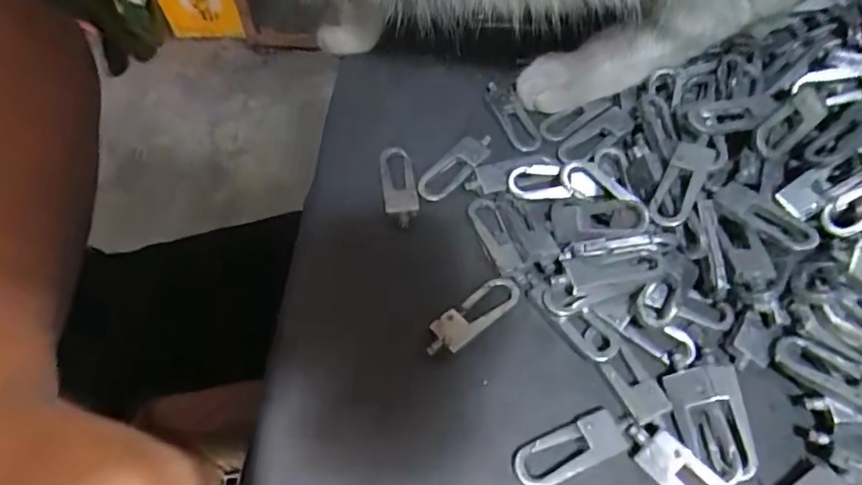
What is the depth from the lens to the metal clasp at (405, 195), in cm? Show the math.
Opposite edges: (394, 147), (405, 228)
Actual size parallel to the image plane ≈ 3.6 cm
Size in the image = √((405 − 394)² + (228 − 147)²) = 82 px
Focal length ≈ 570 px
Depth = focal length × actual size / size in the image = 570 × 3.6 / 82 = 25.0 cm
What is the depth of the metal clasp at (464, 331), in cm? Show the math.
Opposite edges: (427, 352), (517, 285)
Actual size parallel to the image plane ≈ 4.3 cm
Size in the image = √((517 − 427)² + (352 − 285)²) = 112 px
Depth = focal length × actual size / size in the image = 570 × 4.3 / 112 = 21.9 cm
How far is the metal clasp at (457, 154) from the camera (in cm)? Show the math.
Opposite edges: (421, 197), (489, 136)
Actual size parallel to the image plane ≈ 4.1 cm
Size in the image = √((489 − 421)² + (197 − 136)²) = 91 px
Depth = focal length × actual size / size in the image = 570 × 4.1 / 91 = 25.7 cm
